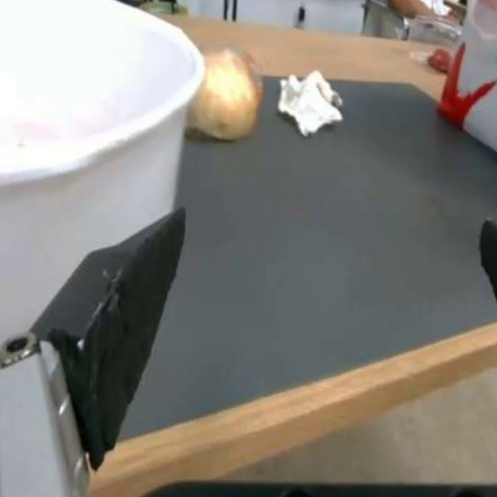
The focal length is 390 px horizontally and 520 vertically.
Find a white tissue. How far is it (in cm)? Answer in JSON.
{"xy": [308, 99], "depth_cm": 43.5}
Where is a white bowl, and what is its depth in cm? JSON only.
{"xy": [70, 75], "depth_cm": 27.6}
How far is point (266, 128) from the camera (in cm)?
41.8
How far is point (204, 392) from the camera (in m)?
0.19
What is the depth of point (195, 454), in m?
0.18
